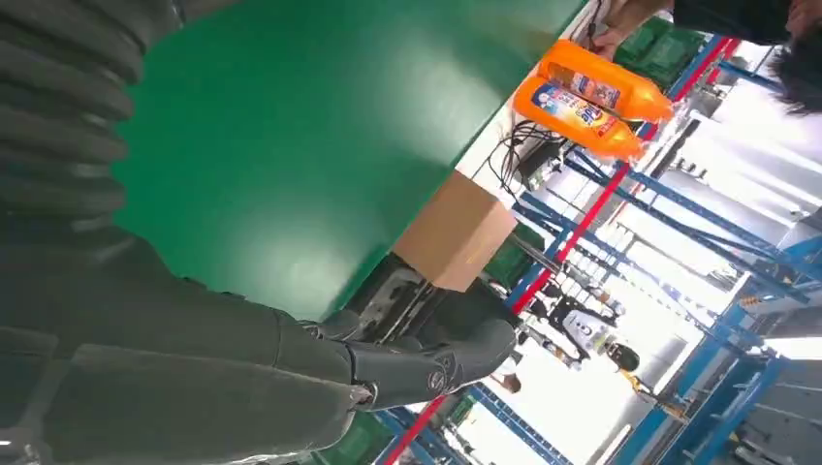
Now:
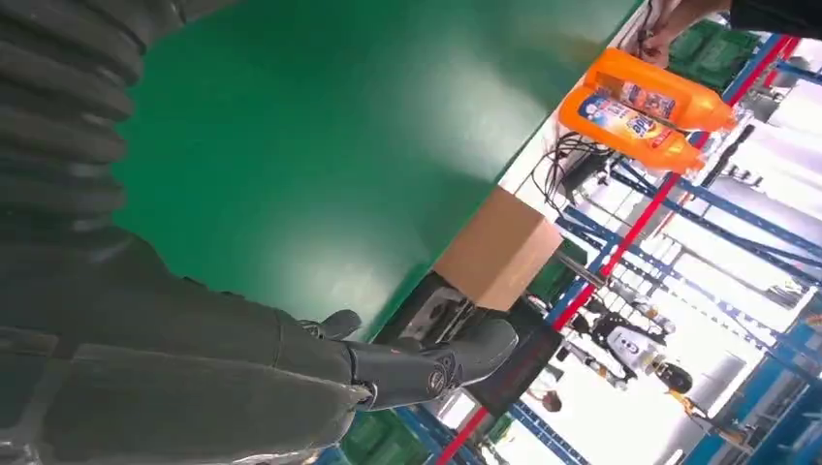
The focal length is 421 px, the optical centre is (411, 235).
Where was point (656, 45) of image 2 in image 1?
[606, 38]
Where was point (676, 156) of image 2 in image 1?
[619, 144]
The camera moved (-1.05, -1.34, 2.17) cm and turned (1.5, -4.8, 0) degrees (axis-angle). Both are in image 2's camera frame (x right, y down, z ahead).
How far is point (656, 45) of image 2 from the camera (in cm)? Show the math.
Match in image 1: (606, 38)
Lens distortion: small
Without the rotation = (606, 38) rotated by (-1.5, 4.8, 0) degrees = (648, 43)
Shift in x = 648 - 656 = -8 px, too small to triangulate
Depth ≈ 98.8 cm
